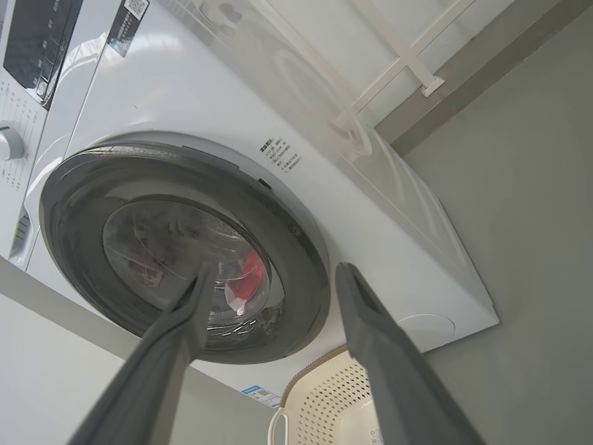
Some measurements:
quick check: the surface at 279,209 or the surface at 496,345 closer to cam? -> The nearer one is the surface at 279,209.
how far between the surface at 352,17 and the surface at 81,353 -> That's roughly 1.866 meters.
How far does the camera sit from the surface at 521,75? -> Roughly 0.888 meters.
Can you tell me whether the surface at 579,131 or the surface at 81,353 is closer to the camera? -> That's the surface at 579,131.
